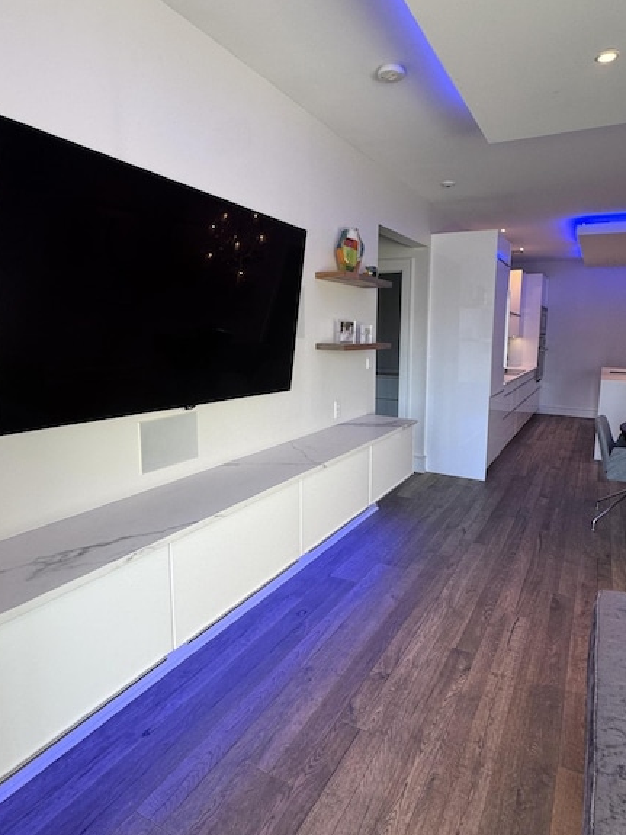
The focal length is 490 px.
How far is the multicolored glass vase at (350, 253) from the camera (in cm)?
319.7
